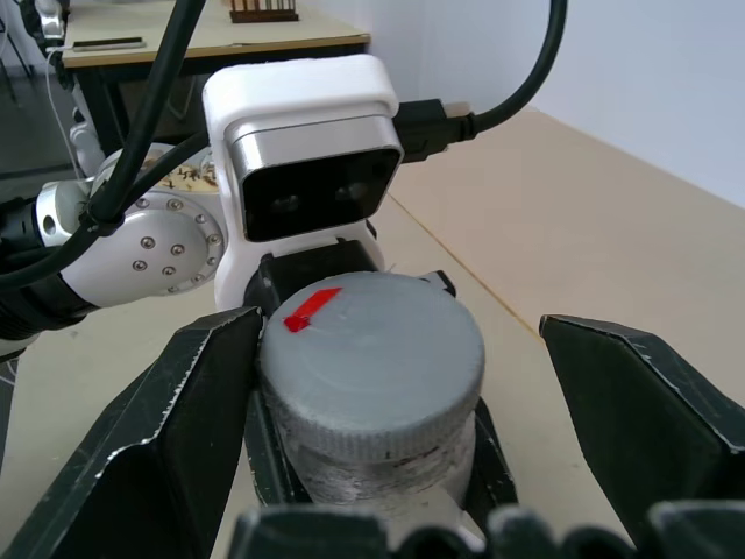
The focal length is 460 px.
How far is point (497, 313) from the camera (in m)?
0.41
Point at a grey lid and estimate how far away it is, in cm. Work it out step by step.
Position in the image: (370, 384)
Opposite edges: (262, 367), (483, 367)
Apparent size = 483 - 262 = 221 px
Real size ≈ 4.4 cm
Distance from the camera = focal length × real size / apparent size = 460 × 4.4 / 221 = 9.2 cm
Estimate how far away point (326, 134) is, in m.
0.11
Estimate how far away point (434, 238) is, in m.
0.50
